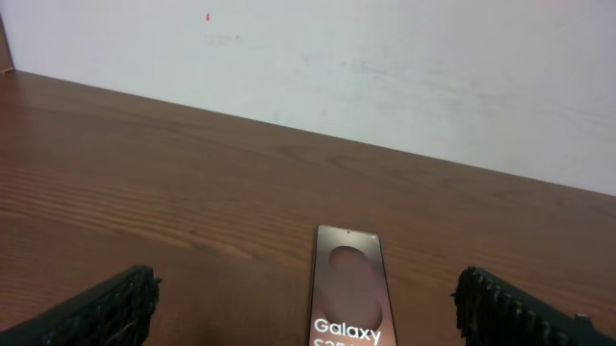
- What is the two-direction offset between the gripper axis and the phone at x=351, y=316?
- 3.7 cm to the right / 15.9 cm down
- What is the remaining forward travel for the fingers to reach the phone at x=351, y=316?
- 11.8 cm
